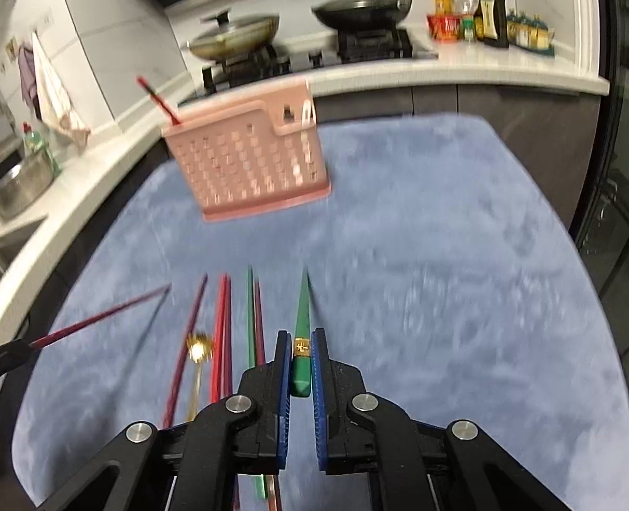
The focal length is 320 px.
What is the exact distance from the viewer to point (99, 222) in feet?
1.83

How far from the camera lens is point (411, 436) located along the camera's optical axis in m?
0.06

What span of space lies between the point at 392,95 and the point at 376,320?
632 millimetres

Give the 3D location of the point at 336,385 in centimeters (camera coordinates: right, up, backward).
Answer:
(0.6, -3.6, -8.4)

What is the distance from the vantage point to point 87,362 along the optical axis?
0.992ft

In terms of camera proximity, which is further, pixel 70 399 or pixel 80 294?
pixel 80 294

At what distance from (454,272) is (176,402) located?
0.29 metres

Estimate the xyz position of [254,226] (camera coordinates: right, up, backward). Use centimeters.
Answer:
(-7.7, 3.8, -40.8)

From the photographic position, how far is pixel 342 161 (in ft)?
1.55

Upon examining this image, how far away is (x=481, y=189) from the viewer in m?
0.37

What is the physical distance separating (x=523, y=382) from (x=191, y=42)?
1142 millimetres

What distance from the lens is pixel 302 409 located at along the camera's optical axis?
0.764 feet

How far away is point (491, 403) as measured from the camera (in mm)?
199

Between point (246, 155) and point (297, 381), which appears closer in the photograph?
point (297, 381)

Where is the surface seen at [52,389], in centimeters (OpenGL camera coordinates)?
(-33.3, -17.0, -28.0)

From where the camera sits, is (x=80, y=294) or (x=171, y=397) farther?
(x=80, y=294)

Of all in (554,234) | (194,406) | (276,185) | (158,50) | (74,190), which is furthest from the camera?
(158,50)

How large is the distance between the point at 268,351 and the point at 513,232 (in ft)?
0.94

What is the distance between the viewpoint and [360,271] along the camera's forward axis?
0.32 m

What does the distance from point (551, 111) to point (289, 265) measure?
865 millimetres

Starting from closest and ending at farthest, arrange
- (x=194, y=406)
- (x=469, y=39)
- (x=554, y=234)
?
(x=194, y=406)
(x=554, y=234)
(x=469, y=39)

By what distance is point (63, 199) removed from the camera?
21.73 inches

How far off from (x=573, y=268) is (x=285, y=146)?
35.5cm
